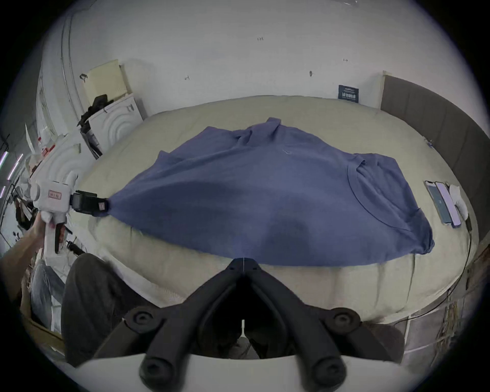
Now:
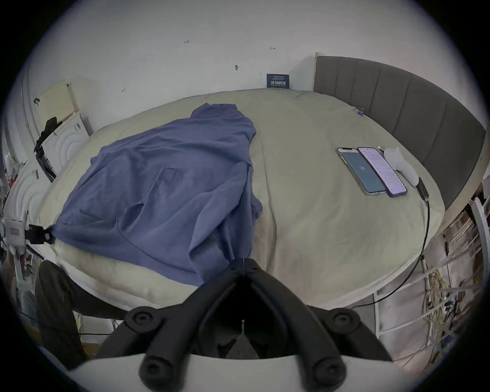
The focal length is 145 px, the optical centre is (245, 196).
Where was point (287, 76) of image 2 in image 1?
[357, 90]
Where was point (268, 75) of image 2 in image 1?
[340, 86]
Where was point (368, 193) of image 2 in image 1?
[444, 223]
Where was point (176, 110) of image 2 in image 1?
[262, 107]
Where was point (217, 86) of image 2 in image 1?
[291, 89]
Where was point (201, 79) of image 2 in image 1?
[275, 79]
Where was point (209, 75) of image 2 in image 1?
[283, 76]
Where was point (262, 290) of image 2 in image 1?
on the gripper
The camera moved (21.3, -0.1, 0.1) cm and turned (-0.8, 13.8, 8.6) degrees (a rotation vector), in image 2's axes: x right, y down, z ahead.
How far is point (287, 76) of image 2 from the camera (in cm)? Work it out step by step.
In image 1: (357, 90)
Lens distortion: too large to triangulate
Depth by eye ~ 82.9 cm
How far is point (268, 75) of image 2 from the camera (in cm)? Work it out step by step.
In image 1: (340, 86)
Lens distortion: too large to triangulate
Depth by eye ~ 83.2 cm
